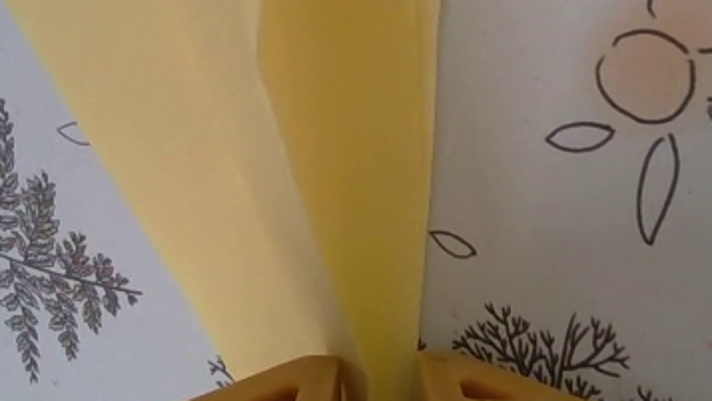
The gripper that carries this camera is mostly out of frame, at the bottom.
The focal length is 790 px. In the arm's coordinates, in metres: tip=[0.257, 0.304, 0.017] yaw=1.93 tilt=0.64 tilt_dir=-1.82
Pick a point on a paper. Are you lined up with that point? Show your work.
Paper: pixel (334, 28)
Going straight down, the gripper lands at: (386, 387)
Offset right in the image: about -0.006 m
Offset up in the image: about 0.043 m
Image right, in the arm's axes = (cos(yaw), sin(yaw)) = (cos(1.93), sin(1.93)) = (-0.352, 0.936)
Image up, in the arm's axes = (-sin(yaw), cos(yaw)) = (-0.936, -0.352)
Move = offset right * image right + offset up * image up = -0.006 * (-0.352, 0.936) + 0.043 * (-0.936, -0.352) = (-0.038, -0.021) m
Goal = tip + move = (0.257, 0.304) + (-0.038, -0.021) = (0.219, 0.283) m
Distance to move = sqrt((-0.038)^2 + (-0.021)^2) = 0.043 m
Lined up (within 0.02 m)? 0.043 >= 0.02, so no
